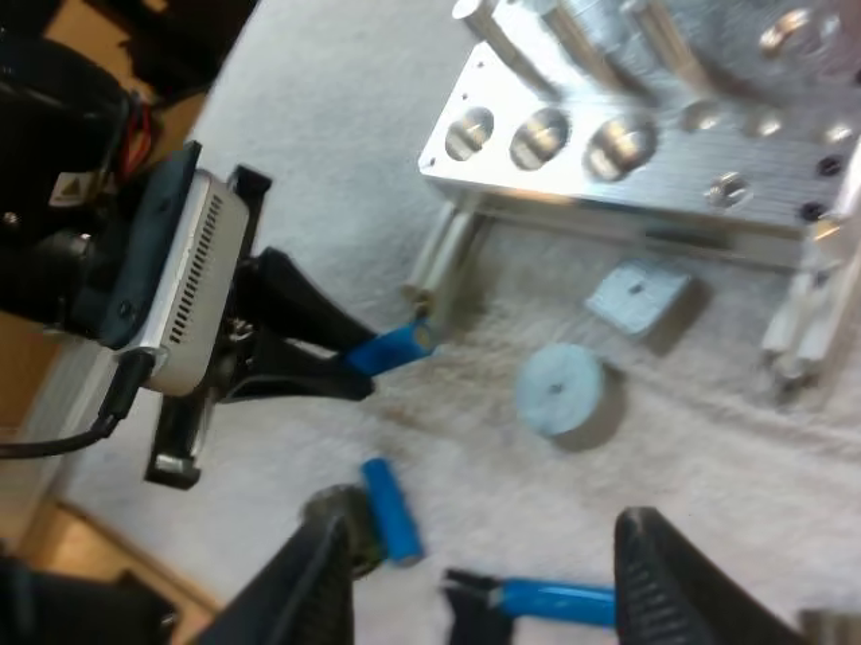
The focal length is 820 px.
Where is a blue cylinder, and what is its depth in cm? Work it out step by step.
Position in the image: (396, 524)
Endpoints: (373, 458), (410, 565)
Size in the image = sqrt((410 - 373)^2 + (565 - 458)^2) = 113 px
Physical size ≈ 6.6 cm
Depth = focal length * physical size / size in the image = 820 * 6.6 / 113 = 47.9 cm
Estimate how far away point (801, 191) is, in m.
0.345
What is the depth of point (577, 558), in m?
0.400
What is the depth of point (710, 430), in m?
0.386
